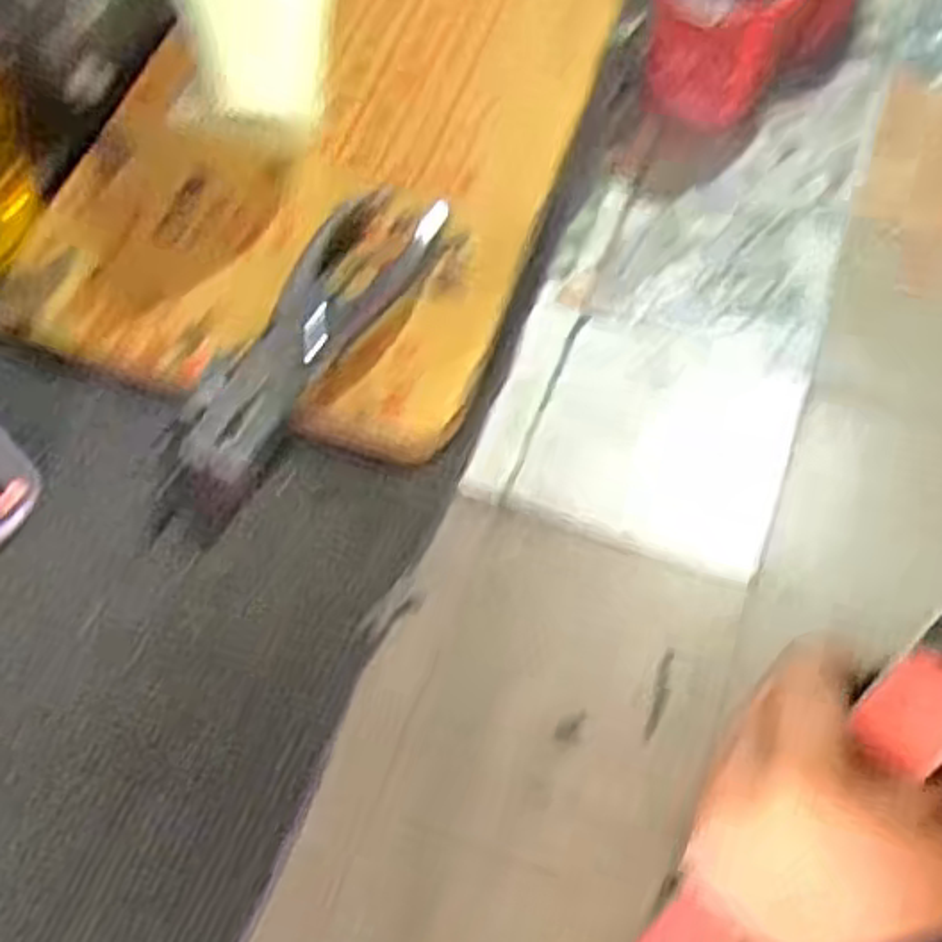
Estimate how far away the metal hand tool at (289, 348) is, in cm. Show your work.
Edge pixels: (443, 200), (185, 530)
Physical size across the line of sight ≈ 19.7 cm
Size in the image = √((443 - 185)² + (530 - 200)²) = 419 px
Focal length ≈ 1010 px
Distance = focal length · physical size / size in the image = 1010 · 19.7 / 419 = 47.5 cm
